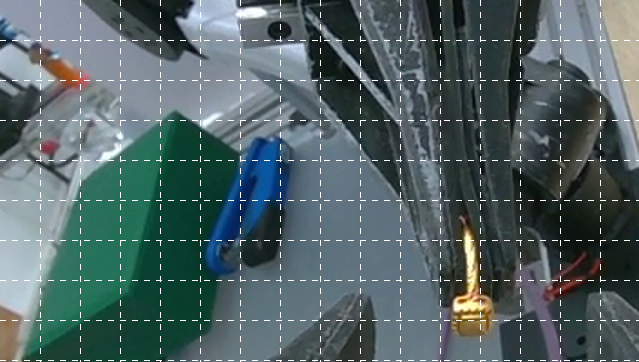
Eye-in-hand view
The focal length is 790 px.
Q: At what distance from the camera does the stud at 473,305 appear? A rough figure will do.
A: 14 cm
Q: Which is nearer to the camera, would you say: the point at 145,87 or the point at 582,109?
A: the point at 582,109
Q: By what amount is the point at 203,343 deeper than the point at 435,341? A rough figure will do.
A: 21 cm
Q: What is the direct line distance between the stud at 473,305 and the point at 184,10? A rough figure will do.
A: 41 cm
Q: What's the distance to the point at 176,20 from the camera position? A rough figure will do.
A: 52 cm
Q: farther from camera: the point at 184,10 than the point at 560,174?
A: yes
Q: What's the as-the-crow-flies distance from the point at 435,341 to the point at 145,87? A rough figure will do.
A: 57 cm
